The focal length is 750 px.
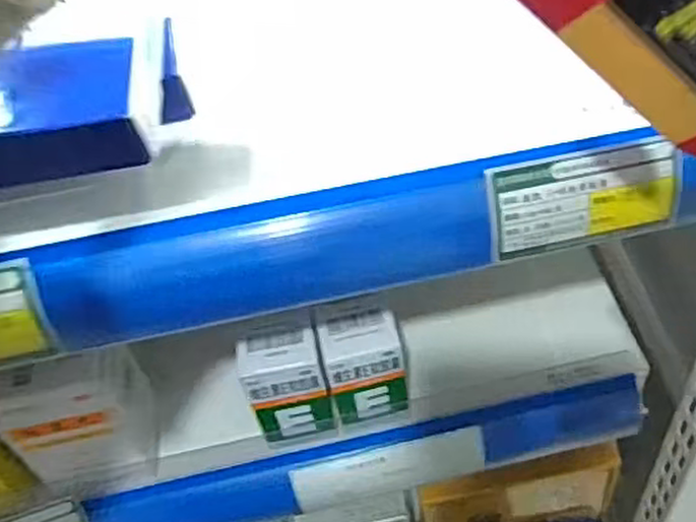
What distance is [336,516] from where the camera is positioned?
19.95 inches

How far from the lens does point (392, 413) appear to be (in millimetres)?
401

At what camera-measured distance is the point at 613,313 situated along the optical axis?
0.432 m

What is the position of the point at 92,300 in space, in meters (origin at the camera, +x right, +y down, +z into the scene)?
(-0.088, 0.014, 0.270)

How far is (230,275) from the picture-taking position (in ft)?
0.928

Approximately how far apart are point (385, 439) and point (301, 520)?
14.5 centimetres

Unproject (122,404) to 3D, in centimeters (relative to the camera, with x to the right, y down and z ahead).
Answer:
(-11.0, 7.1, 37.9)

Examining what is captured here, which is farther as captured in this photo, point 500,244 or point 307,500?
point 307,500

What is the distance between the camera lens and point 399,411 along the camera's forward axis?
403mm

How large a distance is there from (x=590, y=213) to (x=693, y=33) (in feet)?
0.337

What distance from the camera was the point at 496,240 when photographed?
0.894 feet

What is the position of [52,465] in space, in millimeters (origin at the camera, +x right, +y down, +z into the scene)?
(-142, 99, 376)

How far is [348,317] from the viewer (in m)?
0.366

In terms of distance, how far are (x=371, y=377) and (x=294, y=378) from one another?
3.7 centimetres

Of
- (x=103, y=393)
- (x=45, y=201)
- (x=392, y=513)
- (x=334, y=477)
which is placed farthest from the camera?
(x=392, y=513)

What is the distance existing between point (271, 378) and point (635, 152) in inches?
7.68

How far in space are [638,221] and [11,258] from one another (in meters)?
0.221

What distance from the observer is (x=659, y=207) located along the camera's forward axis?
0.272 meters

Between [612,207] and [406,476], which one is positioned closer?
[612,207]

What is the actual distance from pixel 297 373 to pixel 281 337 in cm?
1.9

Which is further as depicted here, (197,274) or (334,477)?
(334,477)

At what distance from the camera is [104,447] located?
36.8cm

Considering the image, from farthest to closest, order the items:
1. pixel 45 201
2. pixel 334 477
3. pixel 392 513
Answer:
pixel 392 513, pixel 334 477, pixel 45 201
